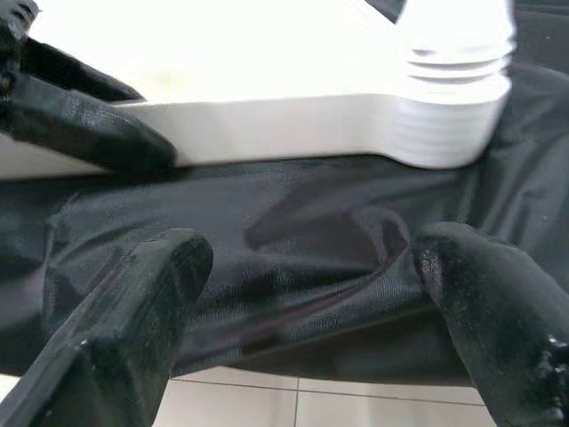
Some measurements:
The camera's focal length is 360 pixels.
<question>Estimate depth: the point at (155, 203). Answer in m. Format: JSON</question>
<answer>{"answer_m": 0.171}</answer>
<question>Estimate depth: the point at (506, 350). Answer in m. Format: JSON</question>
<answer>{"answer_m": 0.066}</answer>
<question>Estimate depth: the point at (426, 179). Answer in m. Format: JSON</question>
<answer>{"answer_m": 0.170}</answer>
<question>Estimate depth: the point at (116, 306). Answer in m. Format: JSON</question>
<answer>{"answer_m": 0.062}</answer>
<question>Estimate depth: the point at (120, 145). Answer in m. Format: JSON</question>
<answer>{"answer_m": 0.167}</answer>
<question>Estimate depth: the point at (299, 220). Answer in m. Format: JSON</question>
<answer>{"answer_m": 0.160}</answer>
